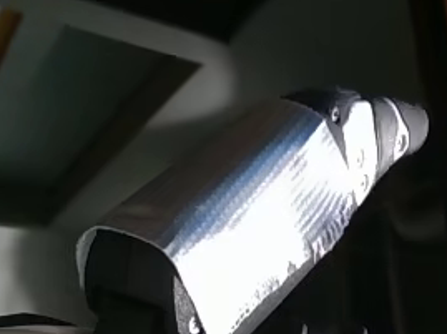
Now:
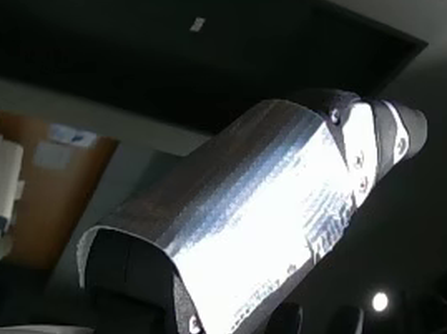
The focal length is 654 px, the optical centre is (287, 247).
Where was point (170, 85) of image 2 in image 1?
out of view
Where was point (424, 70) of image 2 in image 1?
out of view
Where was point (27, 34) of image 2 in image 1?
out of view
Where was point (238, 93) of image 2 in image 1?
out of view
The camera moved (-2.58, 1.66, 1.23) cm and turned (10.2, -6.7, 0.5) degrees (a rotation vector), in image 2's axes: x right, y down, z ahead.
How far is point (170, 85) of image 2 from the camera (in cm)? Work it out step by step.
Match in image 1: out of view, so can't triangulate
Depth by eye ≈ 289.1 cm
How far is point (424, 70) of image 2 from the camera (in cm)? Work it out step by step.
Match in image 1: out of view, so can't triangulate
Depth by eye ≈ 271.6 cm
